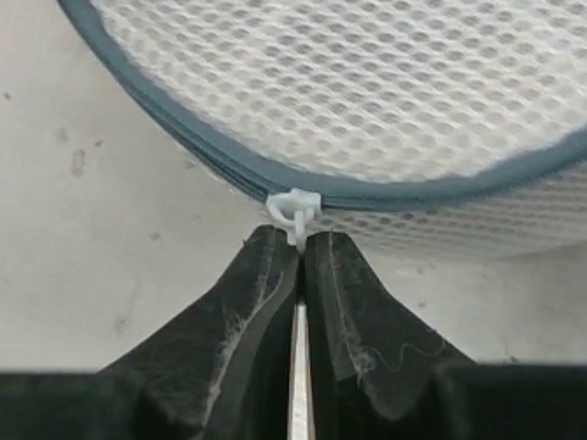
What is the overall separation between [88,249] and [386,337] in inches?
9.32

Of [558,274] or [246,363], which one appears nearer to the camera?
[246,363]

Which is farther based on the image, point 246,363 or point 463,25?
point 463,25

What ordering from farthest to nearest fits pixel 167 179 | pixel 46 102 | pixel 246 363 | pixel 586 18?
pixel 46 102 > pixel 167 179 > pixel 586 18 > pixel 246 363

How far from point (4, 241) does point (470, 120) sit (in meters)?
0.250

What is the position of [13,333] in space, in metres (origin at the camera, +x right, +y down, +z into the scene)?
(-0.114, 0.046, 0.317)

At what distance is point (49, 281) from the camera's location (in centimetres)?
31.4

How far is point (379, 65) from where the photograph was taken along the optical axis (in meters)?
0.140

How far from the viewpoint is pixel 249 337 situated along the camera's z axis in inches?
3.57

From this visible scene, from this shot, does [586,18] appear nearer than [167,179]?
Yes

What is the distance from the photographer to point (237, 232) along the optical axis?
28.3 centimetres

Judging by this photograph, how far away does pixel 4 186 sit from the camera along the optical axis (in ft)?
1.094

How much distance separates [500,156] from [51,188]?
0.237m

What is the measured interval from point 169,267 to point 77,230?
47 mm

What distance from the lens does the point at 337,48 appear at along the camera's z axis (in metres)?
0.144

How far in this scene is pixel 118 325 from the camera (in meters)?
0.296

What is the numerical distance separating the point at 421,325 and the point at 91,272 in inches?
9.17

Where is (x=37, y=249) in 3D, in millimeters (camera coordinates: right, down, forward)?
(-106, 12, 319)

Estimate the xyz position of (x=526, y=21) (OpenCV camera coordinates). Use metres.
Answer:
(0.042, -0.036, 0.133)

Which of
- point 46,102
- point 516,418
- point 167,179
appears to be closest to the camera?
point 516,418

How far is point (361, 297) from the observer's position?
0.105 m

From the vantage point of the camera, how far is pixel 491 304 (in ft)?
0.793

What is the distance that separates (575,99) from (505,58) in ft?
0.047
